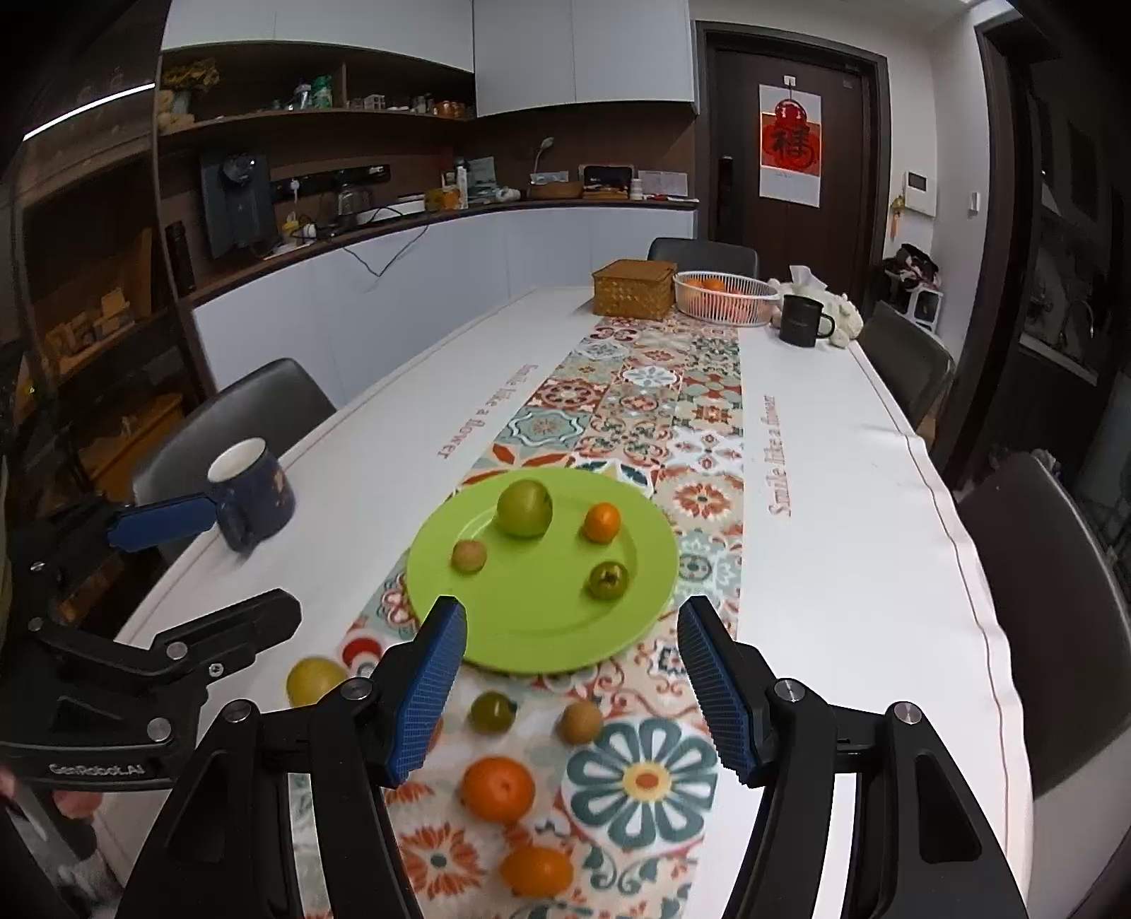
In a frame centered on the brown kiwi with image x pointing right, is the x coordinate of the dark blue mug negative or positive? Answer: negative
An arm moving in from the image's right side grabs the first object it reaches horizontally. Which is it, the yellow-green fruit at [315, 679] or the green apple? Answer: the green apple
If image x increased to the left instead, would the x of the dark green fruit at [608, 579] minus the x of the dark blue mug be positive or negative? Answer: negative
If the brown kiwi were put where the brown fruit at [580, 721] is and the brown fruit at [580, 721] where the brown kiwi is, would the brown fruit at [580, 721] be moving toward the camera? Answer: no
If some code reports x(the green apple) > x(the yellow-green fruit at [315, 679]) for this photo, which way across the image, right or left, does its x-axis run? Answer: right
